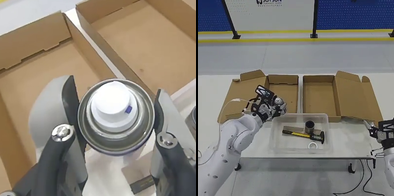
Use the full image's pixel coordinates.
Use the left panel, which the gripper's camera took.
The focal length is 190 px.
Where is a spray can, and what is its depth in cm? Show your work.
Location: (114, 122)
Endpoints: (77, 117), (154, 117)
Size in pixels = 154 − 77 = 77 px
Actual size ≈ 4.6 cm
Depth = focal length × actual size ÷ size in pixels = 190 × 4.6 ÷ 77 = 11.4 cm
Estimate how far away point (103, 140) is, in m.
0.108
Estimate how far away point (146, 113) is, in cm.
11.3
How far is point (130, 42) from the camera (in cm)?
45.9
